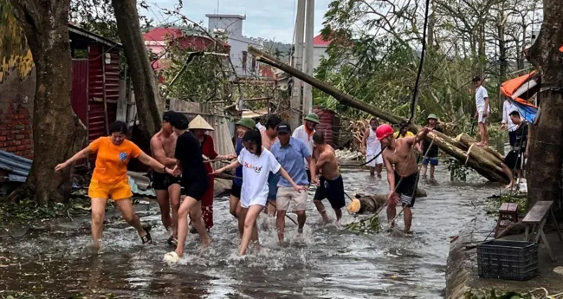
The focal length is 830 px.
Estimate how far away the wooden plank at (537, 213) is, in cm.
893.0
